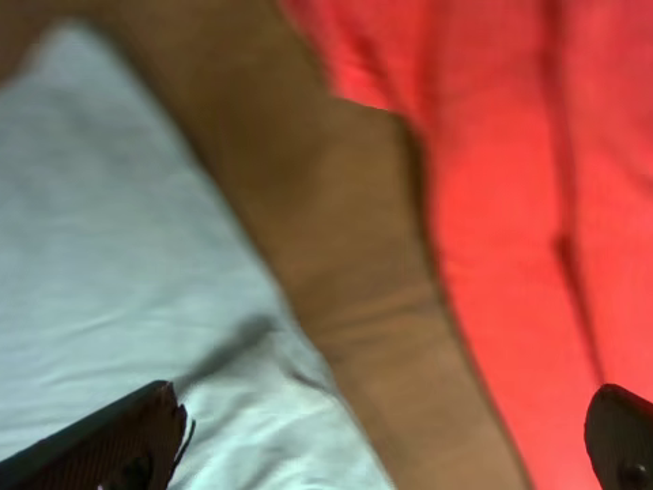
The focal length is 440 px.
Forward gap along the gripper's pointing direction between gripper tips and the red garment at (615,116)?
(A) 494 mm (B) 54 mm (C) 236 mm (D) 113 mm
D
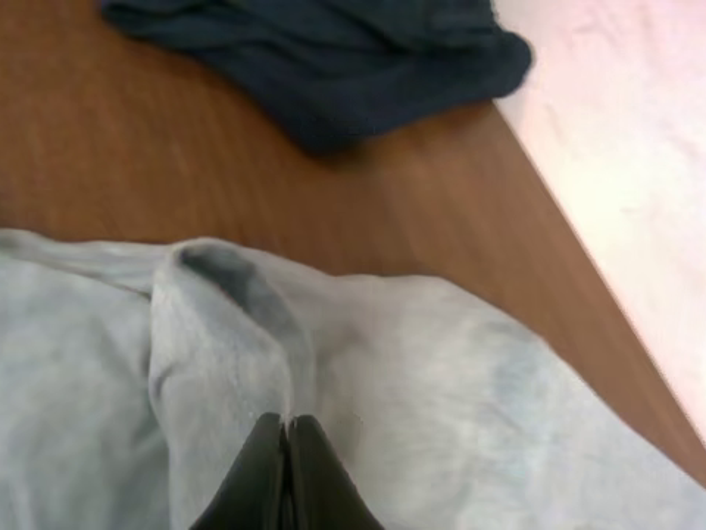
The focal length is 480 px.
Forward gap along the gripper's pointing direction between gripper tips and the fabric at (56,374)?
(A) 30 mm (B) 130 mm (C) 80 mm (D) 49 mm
A
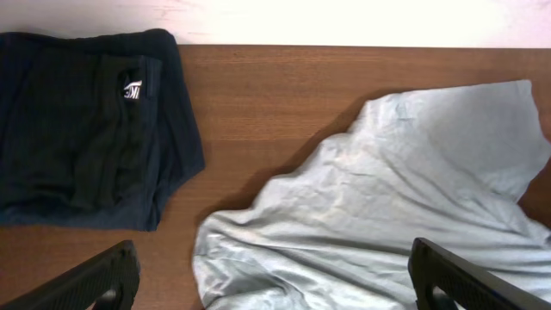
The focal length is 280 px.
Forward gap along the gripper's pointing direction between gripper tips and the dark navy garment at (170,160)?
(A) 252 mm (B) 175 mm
A
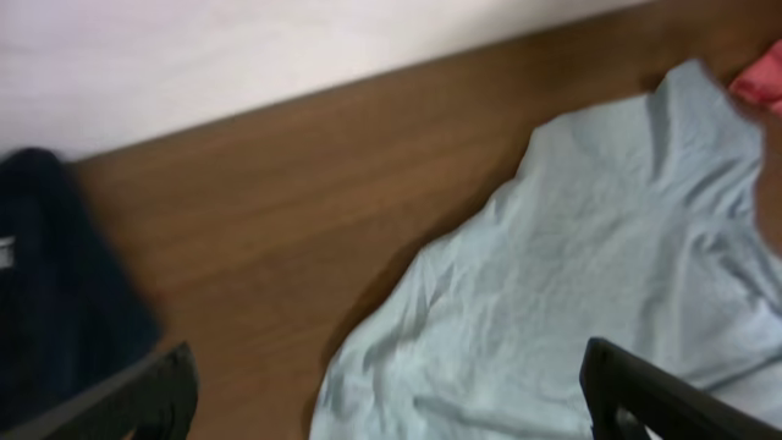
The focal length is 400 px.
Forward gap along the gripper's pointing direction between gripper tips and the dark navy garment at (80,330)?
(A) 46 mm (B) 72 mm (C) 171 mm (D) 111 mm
C
